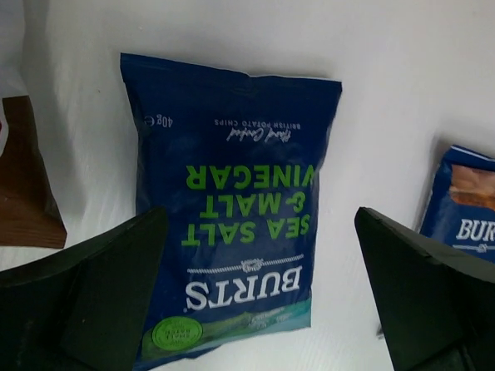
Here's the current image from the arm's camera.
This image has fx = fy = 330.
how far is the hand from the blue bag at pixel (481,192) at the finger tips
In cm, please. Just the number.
23.4
